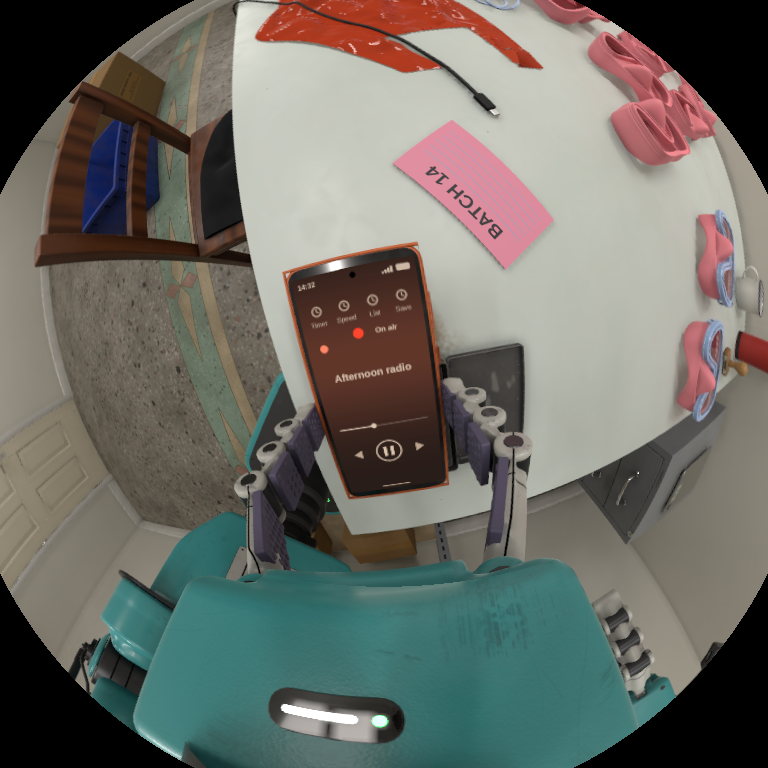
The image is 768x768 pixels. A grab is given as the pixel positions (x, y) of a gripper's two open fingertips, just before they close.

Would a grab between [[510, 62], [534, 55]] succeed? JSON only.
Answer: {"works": true}

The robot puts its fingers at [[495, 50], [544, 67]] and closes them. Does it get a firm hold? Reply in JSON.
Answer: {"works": false, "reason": "slips"}

